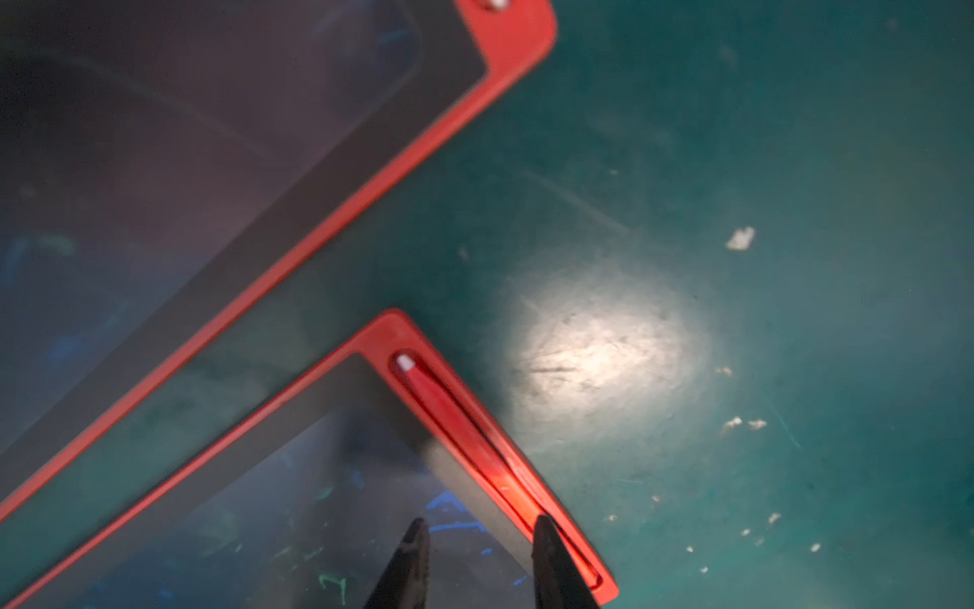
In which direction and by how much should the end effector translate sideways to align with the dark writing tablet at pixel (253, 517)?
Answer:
7.5 centimetres to the left.
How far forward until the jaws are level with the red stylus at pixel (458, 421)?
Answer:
1.8 centimetres.
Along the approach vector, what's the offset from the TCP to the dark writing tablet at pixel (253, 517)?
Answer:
1.2 centimetres.
